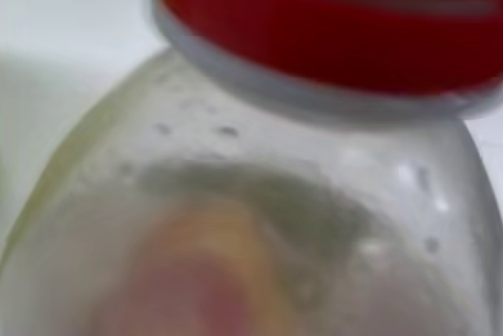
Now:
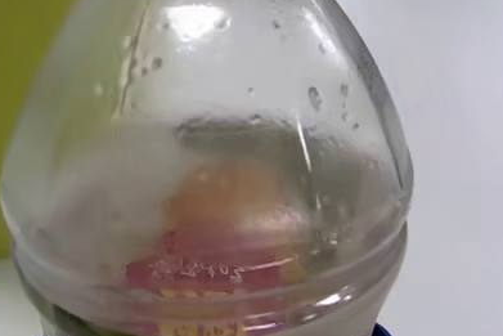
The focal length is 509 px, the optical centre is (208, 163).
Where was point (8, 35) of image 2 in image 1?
out of view
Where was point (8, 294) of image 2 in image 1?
out of view
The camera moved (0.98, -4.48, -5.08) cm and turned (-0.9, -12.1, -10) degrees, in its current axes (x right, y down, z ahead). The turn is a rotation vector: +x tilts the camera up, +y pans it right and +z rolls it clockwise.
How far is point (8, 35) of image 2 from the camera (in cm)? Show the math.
Match in image 1: out of view, so can't triangulate
Depth by eye ≈ 20.0 cm
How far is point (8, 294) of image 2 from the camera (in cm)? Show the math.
Match in image 1: out of view, so can't triangulate
Depth by eye ≈ 29.2 cm
